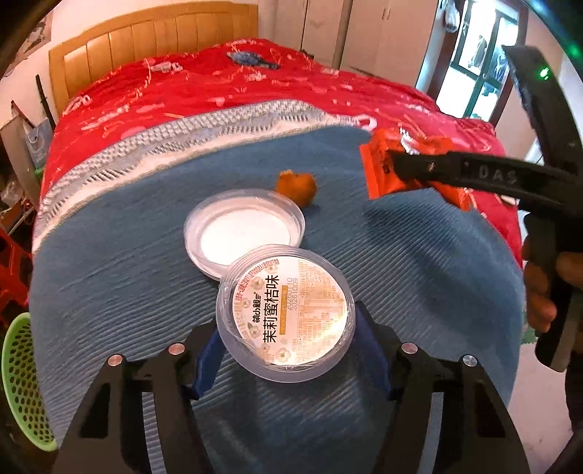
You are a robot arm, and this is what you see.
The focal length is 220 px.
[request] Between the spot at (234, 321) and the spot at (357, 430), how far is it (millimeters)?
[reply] ~114 millimeters
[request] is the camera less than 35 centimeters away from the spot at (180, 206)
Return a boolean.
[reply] True
